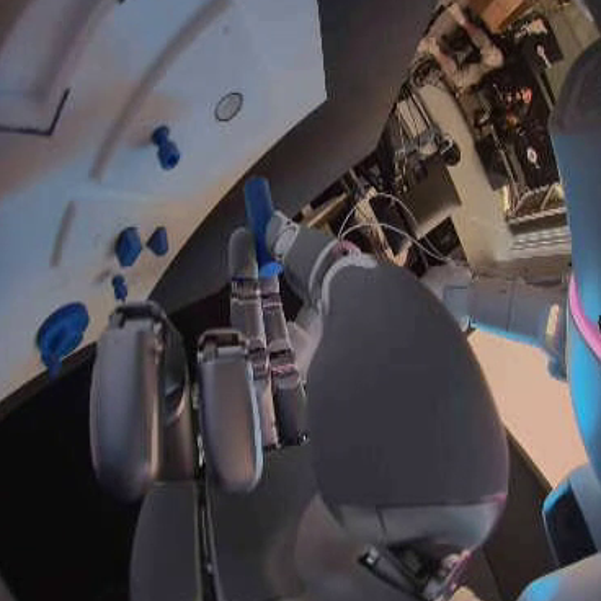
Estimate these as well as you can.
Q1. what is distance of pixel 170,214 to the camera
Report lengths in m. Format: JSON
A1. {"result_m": 0.190}

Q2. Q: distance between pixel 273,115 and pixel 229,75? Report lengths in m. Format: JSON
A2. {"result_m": 0.076}

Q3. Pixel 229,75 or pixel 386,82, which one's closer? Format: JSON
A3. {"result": "pixel 229,75"}

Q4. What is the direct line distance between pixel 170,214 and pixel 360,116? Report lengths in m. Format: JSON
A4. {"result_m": 0.305}

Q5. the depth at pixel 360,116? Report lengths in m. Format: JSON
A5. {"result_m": 0.309}

